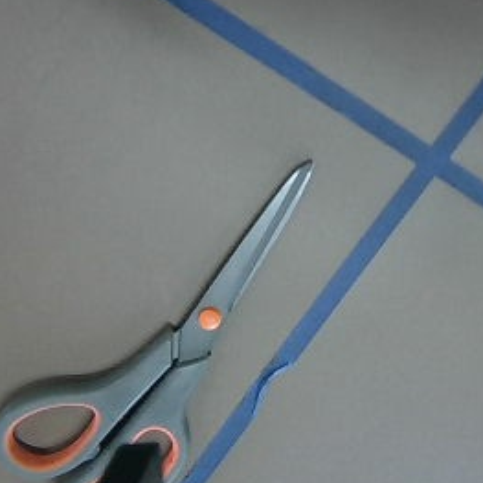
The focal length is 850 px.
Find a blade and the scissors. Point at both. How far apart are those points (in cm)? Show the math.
Blade: at (245, 261), depth ≈ 36.5 cm
Scissors: at (134, 401), depth ≈ 36.8 cm
Gap in the image plane ≈ 7.8 cm
Depth gap = 36.8 − 36.5 = 0.3 cm
Total distance = √(gap in the image plane² + depth gap²) = √(7.8² + 0.3²) = 7.8 cm
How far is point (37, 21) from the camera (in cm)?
32.5
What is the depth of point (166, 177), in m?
0.350
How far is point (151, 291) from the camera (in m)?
0.364
